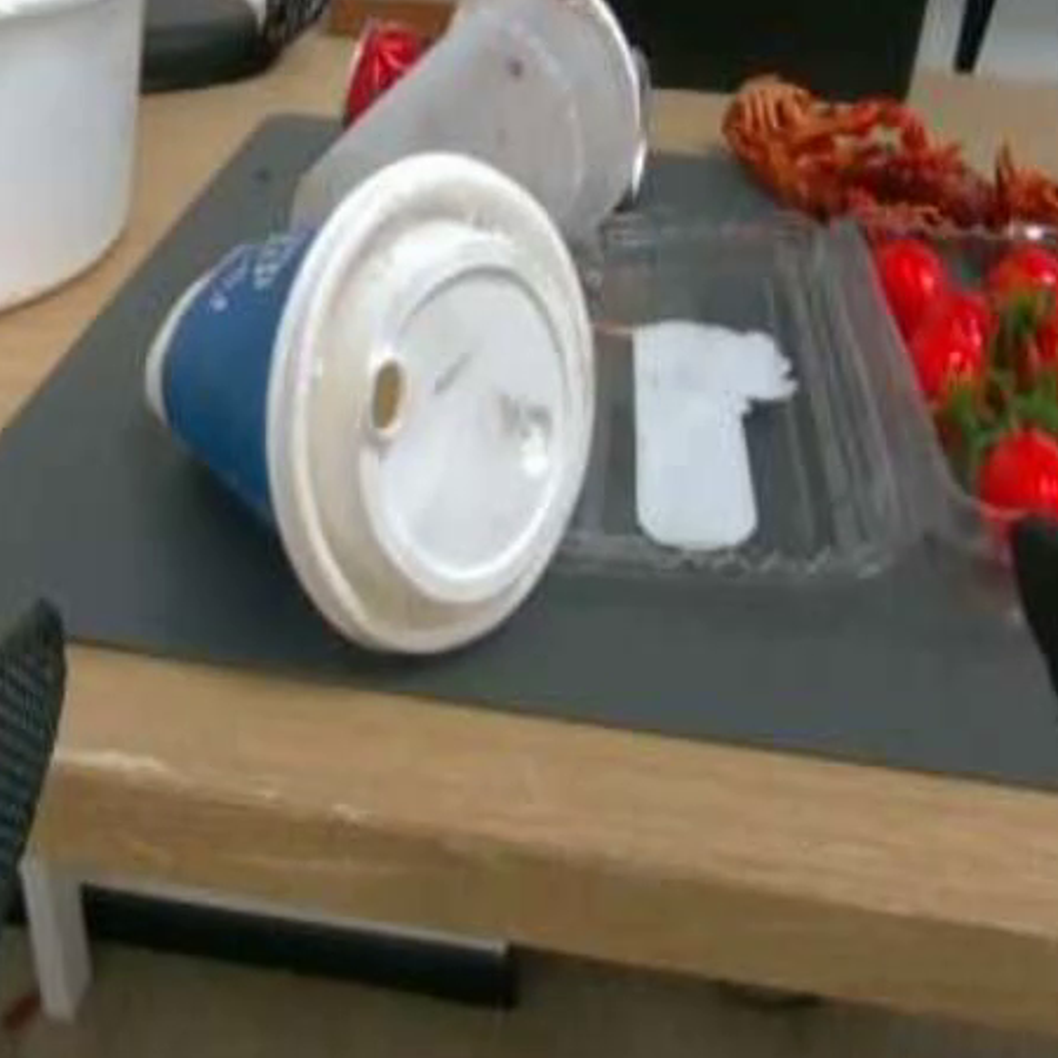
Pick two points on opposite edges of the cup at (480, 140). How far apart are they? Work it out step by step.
Actual size ≈ 8.7 cm
Endpoints: (407, 73), (586, 236)
Size in the image = √((586 − 407)² + (236 − 73)²) = 242 px
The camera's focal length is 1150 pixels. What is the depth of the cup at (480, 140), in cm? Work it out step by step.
Distance from the camera = focal length × actual size ÷ size in the image = 1150 × 8.7 ÷ 242 = 41.3 cm
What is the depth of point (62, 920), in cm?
116.4
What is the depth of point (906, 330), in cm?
40.8
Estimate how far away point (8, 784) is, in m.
0.103
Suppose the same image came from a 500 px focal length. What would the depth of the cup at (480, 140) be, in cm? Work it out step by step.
Distance from the camera = focal length × actual size ÷ size in the image = 500 × 8.7 ÷ 242 = 18.0 cm
